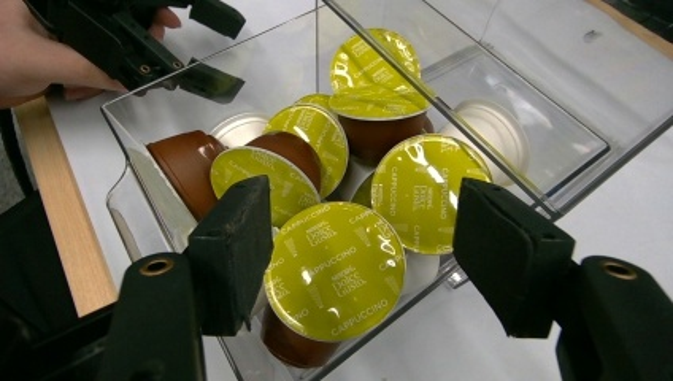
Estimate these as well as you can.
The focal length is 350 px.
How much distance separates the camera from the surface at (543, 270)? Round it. 3 inches
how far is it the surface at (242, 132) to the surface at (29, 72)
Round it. 5 inches
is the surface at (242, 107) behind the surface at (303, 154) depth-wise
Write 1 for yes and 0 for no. 1
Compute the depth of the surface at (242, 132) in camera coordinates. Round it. 8 inches
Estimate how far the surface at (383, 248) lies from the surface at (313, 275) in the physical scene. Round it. 1 inch
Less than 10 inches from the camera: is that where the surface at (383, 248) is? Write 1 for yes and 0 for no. 1
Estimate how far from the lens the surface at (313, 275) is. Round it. 5 inches
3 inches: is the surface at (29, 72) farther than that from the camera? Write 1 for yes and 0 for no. 1
